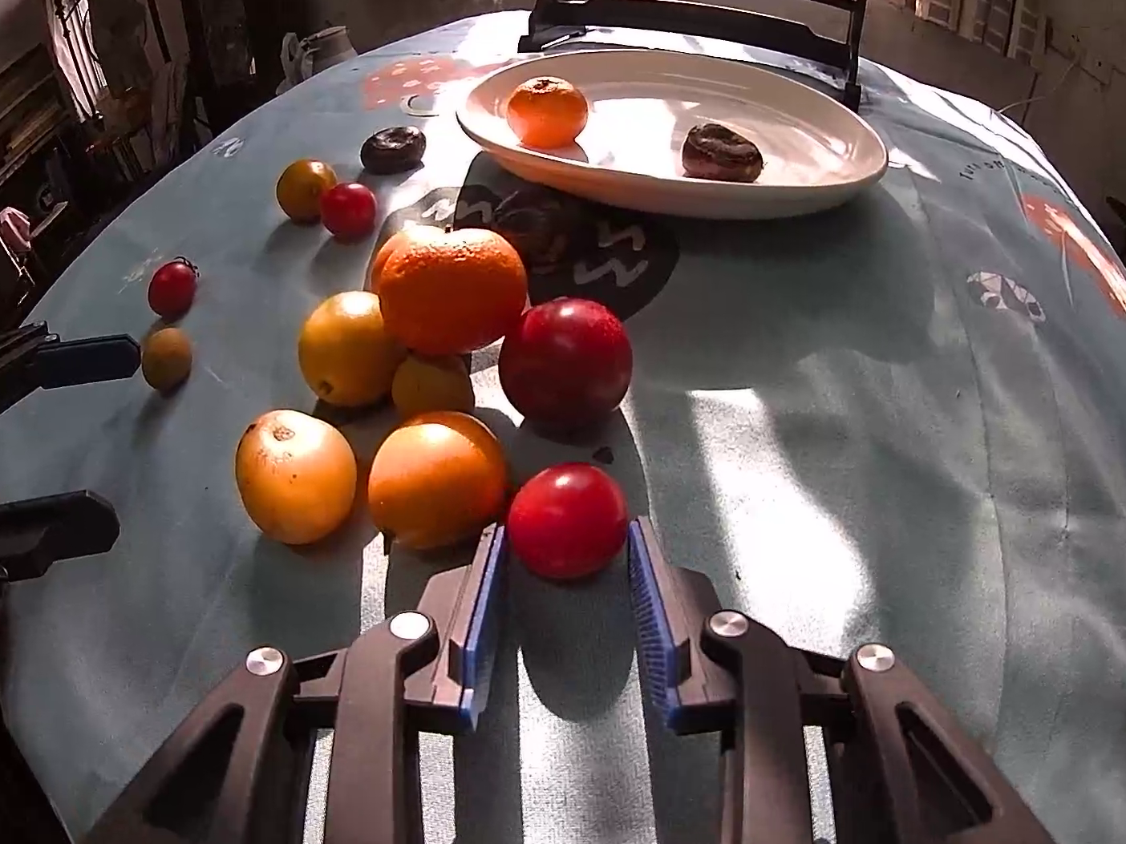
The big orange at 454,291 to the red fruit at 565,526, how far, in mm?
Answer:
Just about 69 mm.
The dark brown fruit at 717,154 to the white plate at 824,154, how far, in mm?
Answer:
Just about 108 mm.
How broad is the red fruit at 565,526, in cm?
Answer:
2.9 cm
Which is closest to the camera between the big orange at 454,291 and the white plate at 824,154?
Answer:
The big orange is nearer the lens.
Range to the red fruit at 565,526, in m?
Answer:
The camera is 0.110 m from the red fruit at 565,526.
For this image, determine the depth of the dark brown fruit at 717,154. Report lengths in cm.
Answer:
Its depth is about 20.9 cm.
